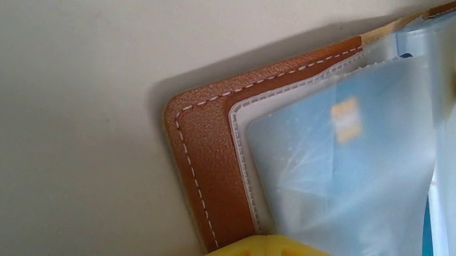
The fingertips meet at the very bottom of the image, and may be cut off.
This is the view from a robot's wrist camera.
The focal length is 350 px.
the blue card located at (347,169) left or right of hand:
Right
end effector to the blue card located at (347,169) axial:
0.5 inches
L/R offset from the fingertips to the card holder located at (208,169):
Left: 0.5 inches
